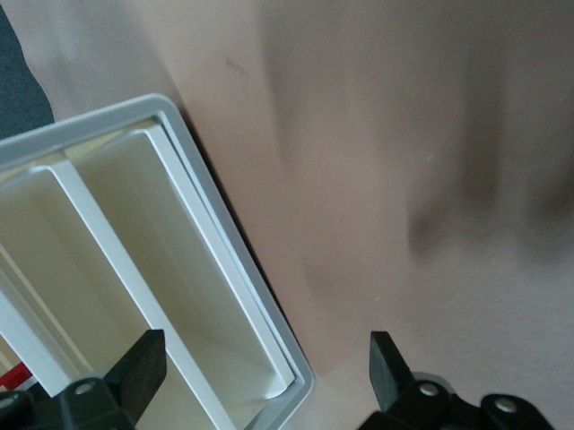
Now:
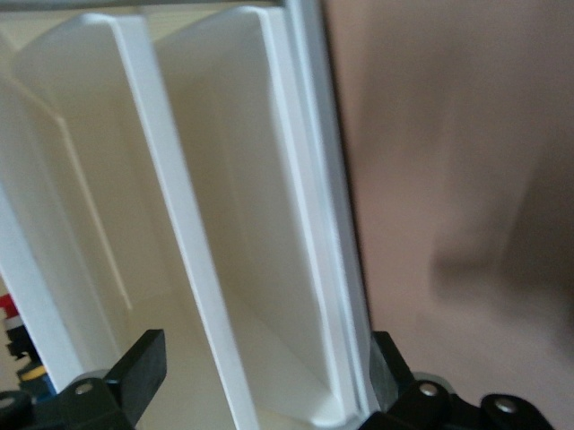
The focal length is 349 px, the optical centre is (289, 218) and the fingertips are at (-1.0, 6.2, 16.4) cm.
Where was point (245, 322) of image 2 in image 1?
[201, 348]
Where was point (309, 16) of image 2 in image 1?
[178, 126]
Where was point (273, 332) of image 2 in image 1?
[223, 346]
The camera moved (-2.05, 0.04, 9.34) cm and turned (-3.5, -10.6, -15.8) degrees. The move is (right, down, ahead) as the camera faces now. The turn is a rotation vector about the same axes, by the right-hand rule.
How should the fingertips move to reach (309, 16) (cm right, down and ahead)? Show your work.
In image 1: (178, 126)
Lens distortion: small
With the camera's turn undone = (178, 126) rotated by (3.5, 10.6, 15.8) degrees = (275, 89)
Shift in y = 89 - 16 = 73 px
Pixels from centre = 89 - 218 = -129 px
Depth = (focal length · move down - pixels from centre · move ahead) / shift = (349 · 0.04 - (-129) · 9.34) / 73 = (13.96 - (-1204.86)) / 73 = 1218.82 / 73 = 16.7 cm
Right of the camera = (x - centre x) · depth / focal length = (309 - 289) · 16.7 / 349 = 1.0 cm
Down from the camera = (y - centre y) · depth / focal length = (16 - 218) · 16.7 / 349 = -9.7 cm
Offset = (right, down, depth) - fingertips = (1.0, -9.7, 16.7) - (-1.0, 6.2, 16.4) = (2.0, -15.9, 0.3) cm
Between the fingers? no
